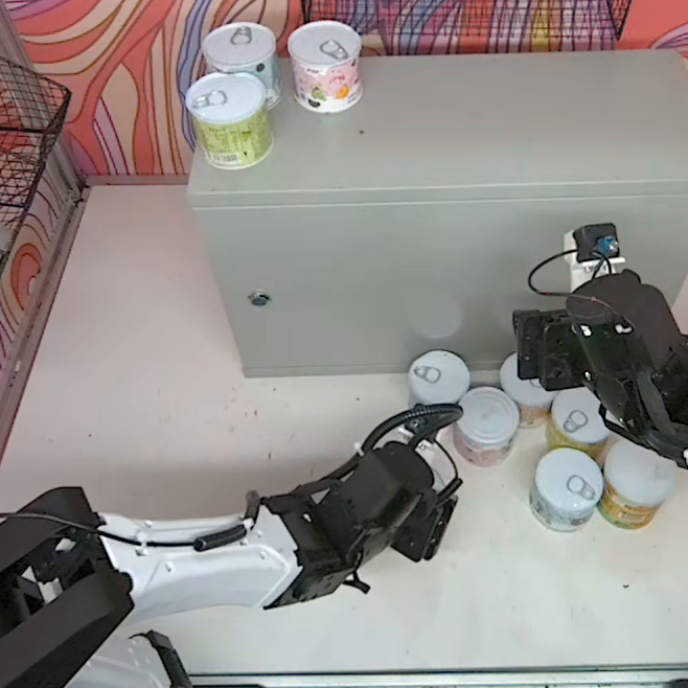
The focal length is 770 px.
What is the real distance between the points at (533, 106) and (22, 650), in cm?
64.6
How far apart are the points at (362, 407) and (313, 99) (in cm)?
39.9
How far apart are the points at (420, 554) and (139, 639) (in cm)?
27.1
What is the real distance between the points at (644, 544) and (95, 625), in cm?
64.1
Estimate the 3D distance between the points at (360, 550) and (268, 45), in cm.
49.9
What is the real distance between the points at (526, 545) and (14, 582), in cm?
56.3
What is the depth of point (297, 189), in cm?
74.3
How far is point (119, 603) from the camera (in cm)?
44.0
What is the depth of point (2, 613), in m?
0.455
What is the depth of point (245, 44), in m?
0.791
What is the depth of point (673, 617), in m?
0.826
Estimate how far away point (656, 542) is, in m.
0.877
